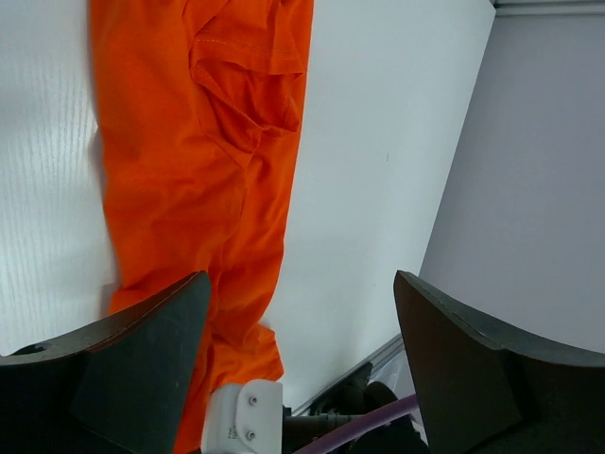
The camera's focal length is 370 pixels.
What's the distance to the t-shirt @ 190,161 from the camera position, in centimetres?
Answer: roughly 28.5 centimetres
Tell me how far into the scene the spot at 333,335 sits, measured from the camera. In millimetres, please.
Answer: roughly 618 millimetres
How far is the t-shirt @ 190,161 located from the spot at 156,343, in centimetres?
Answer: roughly 21.1 centimetres
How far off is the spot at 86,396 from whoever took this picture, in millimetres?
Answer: roughly 68 millimetres
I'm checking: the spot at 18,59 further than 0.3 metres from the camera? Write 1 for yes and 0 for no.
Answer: 0
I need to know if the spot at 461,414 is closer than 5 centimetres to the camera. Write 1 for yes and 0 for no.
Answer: 0
